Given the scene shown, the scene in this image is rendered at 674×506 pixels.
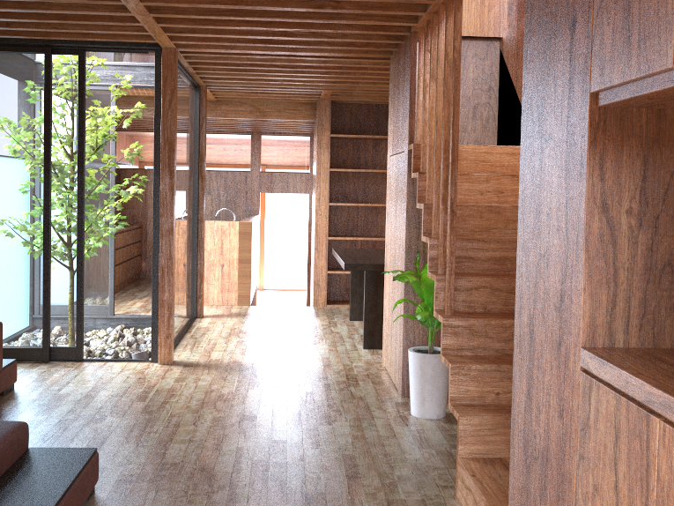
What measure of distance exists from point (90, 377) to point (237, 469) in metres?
2.04

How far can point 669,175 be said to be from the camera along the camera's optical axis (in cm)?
198

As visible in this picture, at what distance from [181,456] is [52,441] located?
0.71 m

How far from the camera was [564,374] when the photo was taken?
2107 mm

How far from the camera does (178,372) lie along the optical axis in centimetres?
550

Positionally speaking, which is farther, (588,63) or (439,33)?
(439,33)

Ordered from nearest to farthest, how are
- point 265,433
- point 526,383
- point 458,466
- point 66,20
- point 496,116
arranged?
point 526,383, point 458,466, point 265,433, point 66,20, point 496,116

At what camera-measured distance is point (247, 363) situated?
19.1 ft

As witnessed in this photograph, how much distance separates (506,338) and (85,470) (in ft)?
6.44

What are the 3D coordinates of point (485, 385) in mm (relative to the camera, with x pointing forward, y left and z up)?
(3552, -672, -597)

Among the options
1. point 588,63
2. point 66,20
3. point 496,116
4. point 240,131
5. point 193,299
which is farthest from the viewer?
point 240,131

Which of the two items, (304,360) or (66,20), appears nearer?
(66,20)

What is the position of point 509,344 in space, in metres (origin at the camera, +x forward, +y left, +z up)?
(3.75, -0.82, -0.43)

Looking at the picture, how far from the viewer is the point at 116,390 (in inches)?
196

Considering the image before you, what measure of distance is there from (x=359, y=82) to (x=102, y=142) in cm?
240

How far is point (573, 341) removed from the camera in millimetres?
2045

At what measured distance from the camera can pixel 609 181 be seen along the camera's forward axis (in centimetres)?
197

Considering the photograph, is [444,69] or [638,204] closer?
[638,204]

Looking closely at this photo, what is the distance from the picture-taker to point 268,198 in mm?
13283

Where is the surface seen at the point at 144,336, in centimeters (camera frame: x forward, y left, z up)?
(744, 182, -79)

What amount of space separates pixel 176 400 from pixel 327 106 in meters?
4.61

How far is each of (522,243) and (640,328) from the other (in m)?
0.57

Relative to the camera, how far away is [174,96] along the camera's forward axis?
558cm
